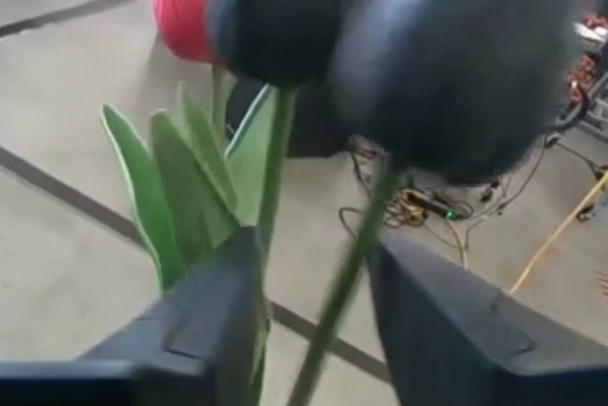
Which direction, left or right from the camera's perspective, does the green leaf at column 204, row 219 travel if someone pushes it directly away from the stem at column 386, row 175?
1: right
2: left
2
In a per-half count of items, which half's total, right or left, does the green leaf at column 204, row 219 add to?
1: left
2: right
1
